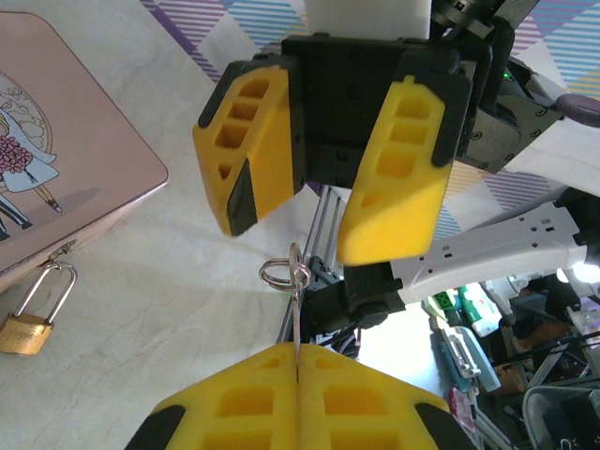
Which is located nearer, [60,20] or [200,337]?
[200,337]

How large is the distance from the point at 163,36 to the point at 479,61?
22.14 inches

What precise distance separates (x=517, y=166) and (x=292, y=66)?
0.667 feet

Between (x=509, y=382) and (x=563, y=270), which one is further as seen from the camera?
(x=509, y=382)

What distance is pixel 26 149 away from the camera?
0.251m

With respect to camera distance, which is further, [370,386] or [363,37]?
[363,37]

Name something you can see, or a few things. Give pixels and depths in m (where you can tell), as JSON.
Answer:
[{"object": "small wire ring", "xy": [274, 274]}, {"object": "key", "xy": [295, 314]}, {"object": "padlock", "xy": [28, 320], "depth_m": 0.260}, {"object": "pink box", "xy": [85, 159], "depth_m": 0.281}]

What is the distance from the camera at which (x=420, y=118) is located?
0.395 feet

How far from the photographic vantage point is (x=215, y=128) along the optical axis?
0.415 feet

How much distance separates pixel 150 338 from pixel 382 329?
455 mm

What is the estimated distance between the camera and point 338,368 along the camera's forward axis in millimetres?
76

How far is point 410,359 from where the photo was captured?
70.3cm

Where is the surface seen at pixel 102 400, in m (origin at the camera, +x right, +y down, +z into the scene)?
(-0.155, 0.141, 0.294)

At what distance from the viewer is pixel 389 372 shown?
0.628 metres

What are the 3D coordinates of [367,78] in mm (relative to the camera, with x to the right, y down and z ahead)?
(29, -60, 149)

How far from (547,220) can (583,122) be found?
165 mm

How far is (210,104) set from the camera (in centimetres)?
13.3

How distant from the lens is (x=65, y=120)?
28.3 cm
